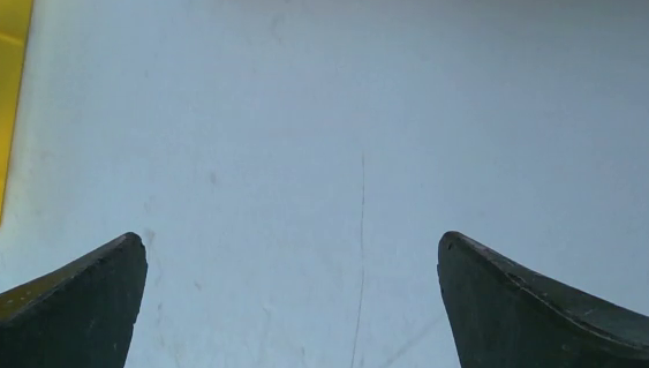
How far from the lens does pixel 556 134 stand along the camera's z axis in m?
0.272

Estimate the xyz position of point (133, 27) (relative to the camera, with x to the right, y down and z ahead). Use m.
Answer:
(-0.153, -0.125, 0.384)

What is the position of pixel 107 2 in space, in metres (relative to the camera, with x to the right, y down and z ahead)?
(-0.179, -0.149, 0.396)

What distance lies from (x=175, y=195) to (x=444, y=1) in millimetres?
223

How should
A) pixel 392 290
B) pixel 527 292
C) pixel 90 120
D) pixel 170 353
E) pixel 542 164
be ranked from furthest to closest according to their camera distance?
1. pixel 90 120
2. pixel 170 353
3. pixel 392 290
4. pixel 542 164
5. pixel 527 292

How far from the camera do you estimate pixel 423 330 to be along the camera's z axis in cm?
29.0

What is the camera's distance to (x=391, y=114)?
0.305m

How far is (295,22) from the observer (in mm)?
333

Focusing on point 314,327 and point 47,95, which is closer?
point 314,327

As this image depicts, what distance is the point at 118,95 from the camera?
0.385 m

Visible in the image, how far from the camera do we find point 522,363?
3.81 inches

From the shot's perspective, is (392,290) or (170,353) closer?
(392,290)

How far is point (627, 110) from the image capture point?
261mm

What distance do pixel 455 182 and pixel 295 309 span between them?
128mm

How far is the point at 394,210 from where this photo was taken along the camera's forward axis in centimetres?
30.0

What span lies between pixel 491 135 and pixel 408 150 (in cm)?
4.7

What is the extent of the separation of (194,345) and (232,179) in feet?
0.396

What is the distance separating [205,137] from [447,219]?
0.177 metres

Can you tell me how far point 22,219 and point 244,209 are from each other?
226 mm

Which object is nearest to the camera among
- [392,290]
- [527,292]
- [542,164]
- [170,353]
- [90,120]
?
[527,292]

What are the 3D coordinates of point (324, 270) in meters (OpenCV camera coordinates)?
(-0.001, 0.054, 0.314)

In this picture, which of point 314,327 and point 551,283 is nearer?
point 551,283

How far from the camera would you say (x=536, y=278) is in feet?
0.347
